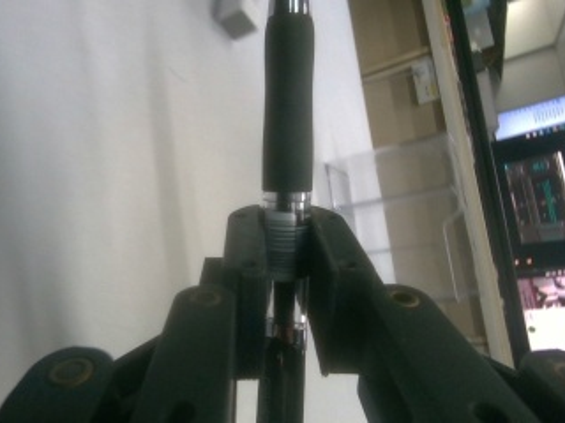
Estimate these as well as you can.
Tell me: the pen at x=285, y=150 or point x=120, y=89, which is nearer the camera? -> the pen at x=285, y=150
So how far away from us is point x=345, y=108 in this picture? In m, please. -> 0.437 metres
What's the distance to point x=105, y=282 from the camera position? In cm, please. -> 13.0 centimetres
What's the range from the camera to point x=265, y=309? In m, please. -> 0.075 metres
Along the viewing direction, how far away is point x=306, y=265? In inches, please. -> 3.8 inches
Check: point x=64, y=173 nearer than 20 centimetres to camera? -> yep
